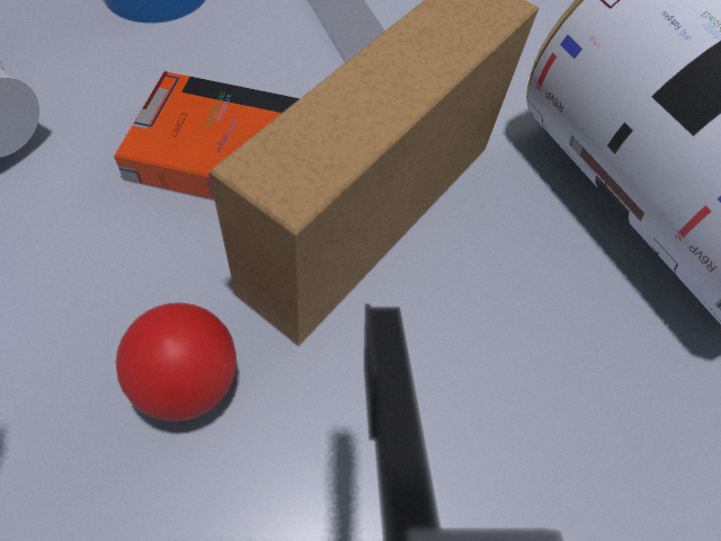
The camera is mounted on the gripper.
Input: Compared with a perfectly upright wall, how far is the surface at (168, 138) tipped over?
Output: 90°
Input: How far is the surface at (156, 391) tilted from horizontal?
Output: 51°
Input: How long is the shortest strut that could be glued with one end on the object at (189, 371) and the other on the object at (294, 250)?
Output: 0.014 m
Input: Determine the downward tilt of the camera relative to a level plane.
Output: 59°
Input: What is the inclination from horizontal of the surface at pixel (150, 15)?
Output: 90°
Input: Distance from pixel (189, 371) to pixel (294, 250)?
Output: 0.043 m
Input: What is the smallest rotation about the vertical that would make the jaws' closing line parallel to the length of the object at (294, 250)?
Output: 50°
